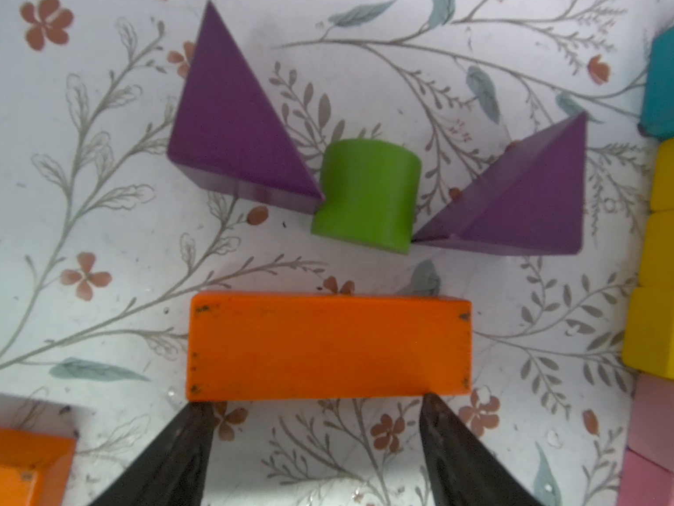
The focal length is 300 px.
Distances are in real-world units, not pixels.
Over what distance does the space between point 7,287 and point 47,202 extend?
28 mm

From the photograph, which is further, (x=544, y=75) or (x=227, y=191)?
(x=544, y=75)

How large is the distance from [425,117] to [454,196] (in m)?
0.03

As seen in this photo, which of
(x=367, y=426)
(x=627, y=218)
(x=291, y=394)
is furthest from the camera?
(x=627, y=218)

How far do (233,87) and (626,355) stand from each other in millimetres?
171

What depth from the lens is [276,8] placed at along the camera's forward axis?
104 millimetres

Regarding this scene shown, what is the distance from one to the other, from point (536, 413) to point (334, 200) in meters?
0.11

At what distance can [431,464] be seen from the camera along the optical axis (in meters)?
0.09

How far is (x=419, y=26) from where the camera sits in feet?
0.38

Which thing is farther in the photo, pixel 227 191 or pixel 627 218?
pixel 627 218

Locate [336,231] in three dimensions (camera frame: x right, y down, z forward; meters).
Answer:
(0.000, -0.006, 0.093)

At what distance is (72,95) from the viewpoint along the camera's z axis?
90mm

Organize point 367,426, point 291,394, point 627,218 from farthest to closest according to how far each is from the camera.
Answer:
1. point 627,218
2. point 367,426
3. point 291,394

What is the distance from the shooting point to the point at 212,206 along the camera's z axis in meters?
0.10

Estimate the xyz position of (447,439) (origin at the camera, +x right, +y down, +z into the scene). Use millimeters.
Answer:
(28, 44, 79)

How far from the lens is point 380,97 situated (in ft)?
0.37

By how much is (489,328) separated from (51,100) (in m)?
0.17

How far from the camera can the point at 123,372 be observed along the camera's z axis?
9.2 cm

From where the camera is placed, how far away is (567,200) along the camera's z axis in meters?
0.09

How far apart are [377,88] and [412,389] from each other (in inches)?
3.90

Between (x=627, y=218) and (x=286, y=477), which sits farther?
(x=627, y=218)

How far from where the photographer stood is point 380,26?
4.42 inches

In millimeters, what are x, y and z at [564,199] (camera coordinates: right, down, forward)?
(66, -15, 91)
